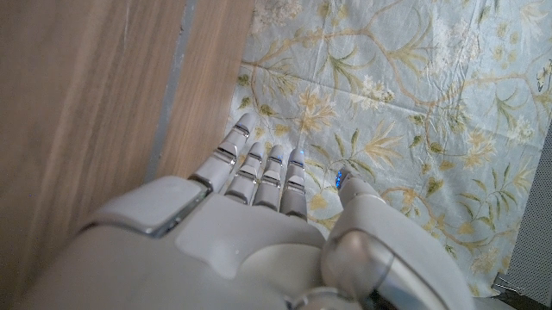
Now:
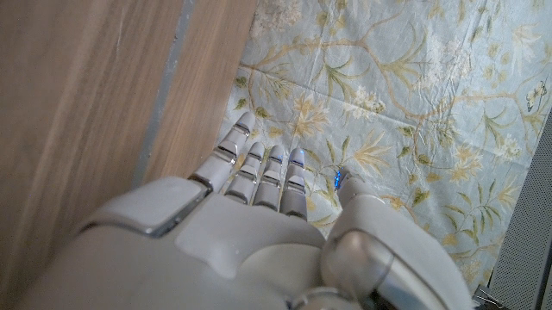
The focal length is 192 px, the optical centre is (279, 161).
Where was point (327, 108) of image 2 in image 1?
[334, 101]
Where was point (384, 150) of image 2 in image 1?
[395, 140]
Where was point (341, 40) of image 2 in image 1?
[345, 30]
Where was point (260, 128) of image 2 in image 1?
[266, 127]
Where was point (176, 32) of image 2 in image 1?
[182, 23]
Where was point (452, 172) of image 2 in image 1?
[465, 159]
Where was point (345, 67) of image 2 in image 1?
[350, 57]
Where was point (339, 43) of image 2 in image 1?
[342, 33]
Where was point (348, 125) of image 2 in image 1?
[357, 117]
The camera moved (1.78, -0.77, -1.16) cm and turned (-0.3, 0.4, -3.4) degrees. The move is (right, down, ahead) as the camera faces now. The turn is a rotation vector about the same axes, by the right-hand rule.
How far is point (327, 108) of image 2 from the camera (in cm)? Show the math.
Match in image 1: (334, 101)
Lens distortion: small
Without the rotation = (334, 101) rotated by (0.3, -0.4, 3.4) degrees = (336, 103)
Parallax in x = 336 - 327 = 9 px, too small to triangulate
Depth ≈ 47.3 cm
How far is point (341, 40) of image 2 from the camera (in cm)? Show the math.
Match in image 1: (345, 30)
Lens distortion: small, but non-square pixels can throw off triangulation
Depth ≈ 45.5 cm
